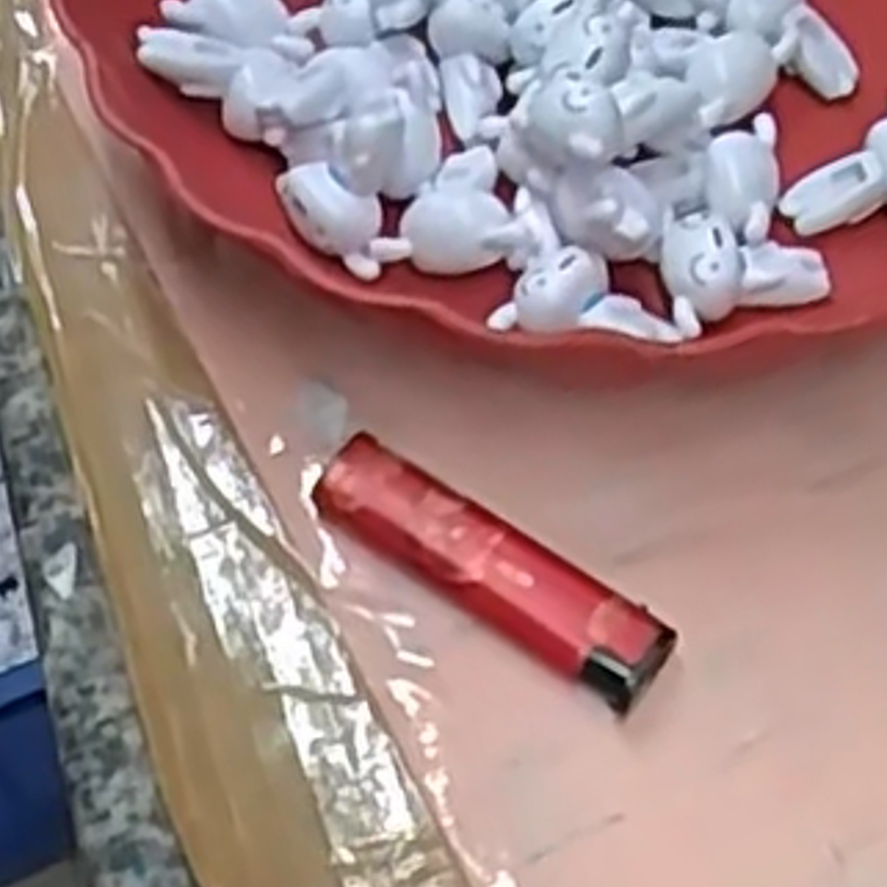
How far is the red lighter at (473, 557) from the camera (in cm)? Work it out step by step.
Endpoints: (328, 463), (654, 676)
Physical size ≈ 7.5 cm
Size in the image = √((654 - 328)² + (676 - 463)²) = 389 px
Focal length ≈ 1700 px
Depth = focal length · physical size / size in the image = 1700 · 7.5 / 389 = 32.8 cm
